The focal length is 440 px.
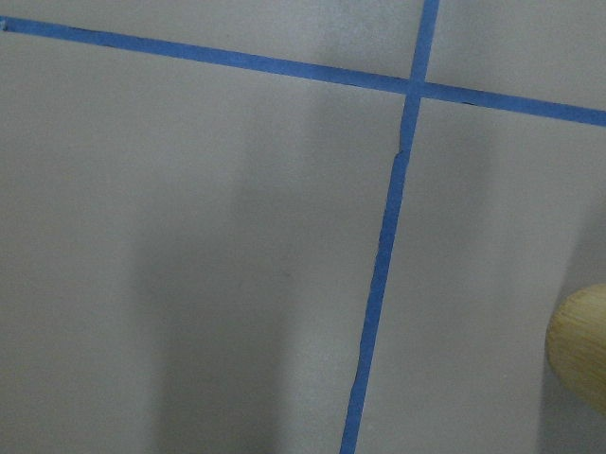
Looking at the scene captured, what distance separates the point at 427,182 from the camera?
295 mm

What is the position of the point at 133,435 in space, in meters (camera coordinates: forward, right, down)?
(0.310, -0.121, 0.149)

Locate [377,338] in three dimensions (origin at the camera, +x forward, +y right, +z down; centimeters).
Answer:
(30.0, 5.0, 7.7)

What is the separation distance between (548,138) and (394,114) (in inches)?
4.06

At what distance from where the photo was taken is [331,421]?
0.995ft

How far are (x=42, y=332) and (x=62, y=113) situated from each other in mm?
155

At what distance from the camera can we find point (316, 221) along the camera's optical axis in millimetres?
299

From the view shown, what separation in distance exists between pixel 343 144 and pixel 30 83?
0.731 feet

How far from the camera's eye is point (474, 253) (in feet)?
0.97

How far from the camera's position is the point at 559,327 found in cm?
28.5

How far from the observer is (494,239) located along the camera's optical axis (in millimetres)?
294

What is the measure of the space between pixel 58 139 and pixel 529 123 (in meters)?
0.32

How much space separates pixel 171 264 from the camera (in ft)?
1.00

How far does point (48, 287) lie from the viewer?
31.0cm

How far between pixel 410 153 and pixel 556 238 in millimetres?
113

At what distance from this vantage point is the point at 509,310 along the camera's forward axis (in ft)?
0.97

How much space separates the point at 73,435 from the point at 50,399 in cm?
3.0

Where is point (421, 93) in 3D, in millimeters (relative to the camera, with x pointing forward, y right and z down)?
(293, 79, -89)
